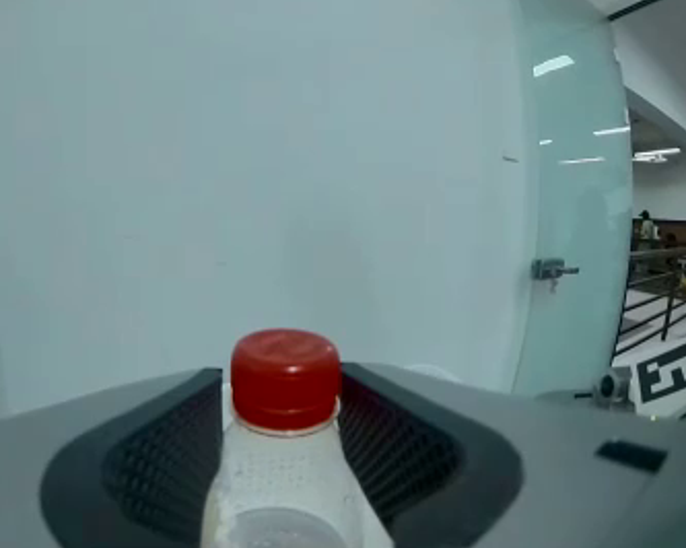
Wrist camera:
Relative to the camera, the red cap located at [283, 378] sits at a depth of 9.1 centimeters.
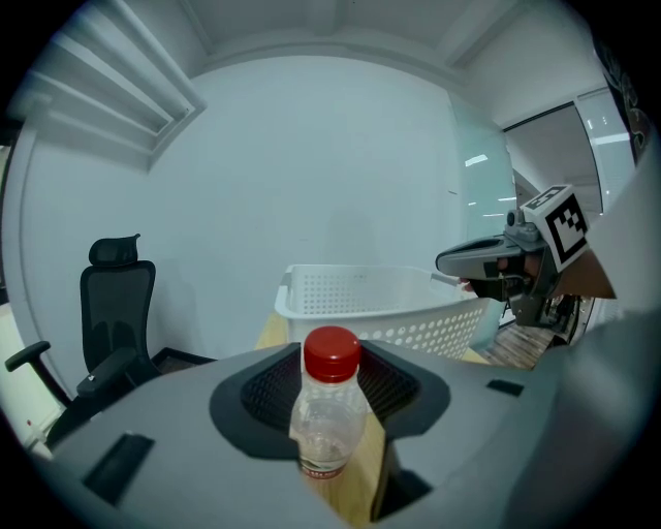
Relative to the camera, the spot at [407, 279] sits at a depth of 43.6 centimeters.
